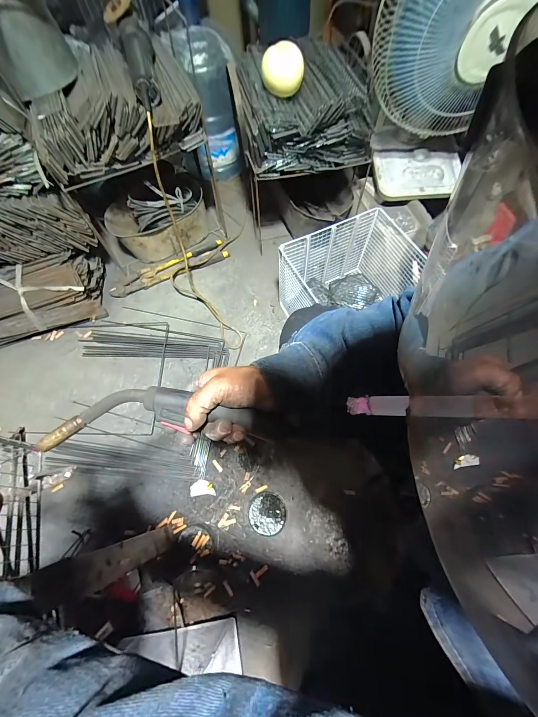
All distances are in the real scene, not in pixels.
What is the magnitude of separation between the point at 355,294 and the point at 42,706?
95.6 centimetres

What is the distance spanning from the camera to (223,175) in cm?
113.6

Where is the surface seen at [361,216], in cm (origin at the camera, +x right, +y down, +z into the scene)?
(24.6, -37.7, 75.7)

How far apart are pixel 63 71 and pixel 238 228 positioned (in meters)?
0.594

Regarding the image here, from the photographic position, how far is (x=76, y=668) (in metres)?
0.139

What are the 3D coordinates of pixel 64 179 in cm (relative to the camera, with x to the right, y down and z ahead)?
(-48.9, -42.8, 67.9)

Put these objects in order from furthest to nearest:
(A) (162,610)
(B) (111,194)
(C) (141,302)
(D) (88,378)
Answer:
(B) (111,194) > (C) (141,302) > (D) (88,378) > (A) (162,610)

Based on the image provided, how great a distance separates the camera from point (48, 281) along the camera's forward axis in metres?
0.800

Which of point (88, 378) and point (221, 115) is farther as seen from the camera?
point (221, 115)

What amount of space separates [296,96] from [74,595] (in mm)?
1031

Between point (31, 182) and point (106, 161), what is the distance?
0.199 meters

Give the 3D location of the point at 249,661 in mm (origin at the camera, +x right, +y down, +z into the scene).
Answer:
(-40, 629, 590)

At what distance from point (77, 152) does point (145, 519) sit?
2.974 feet

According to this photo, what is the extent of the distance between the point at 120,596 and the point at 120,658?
66.1 cm

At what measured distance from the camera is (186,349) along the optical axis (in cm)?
88.8

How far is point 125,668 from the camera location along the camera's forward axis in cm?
14.4

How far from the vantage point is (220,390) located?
278 millimetres

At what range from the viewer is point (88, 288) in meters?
0.894

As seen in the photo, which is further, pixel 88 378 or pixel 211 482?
pixel 88 378

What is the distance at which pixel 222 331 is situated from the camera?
91.4 cm

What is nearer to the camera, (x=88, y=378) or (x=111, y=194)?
(x=88, y=378)

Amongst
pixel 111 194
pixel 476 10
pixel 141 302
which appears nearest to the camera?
pixel 476 10

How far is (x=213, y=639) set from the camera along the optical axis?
53.8 centimetres
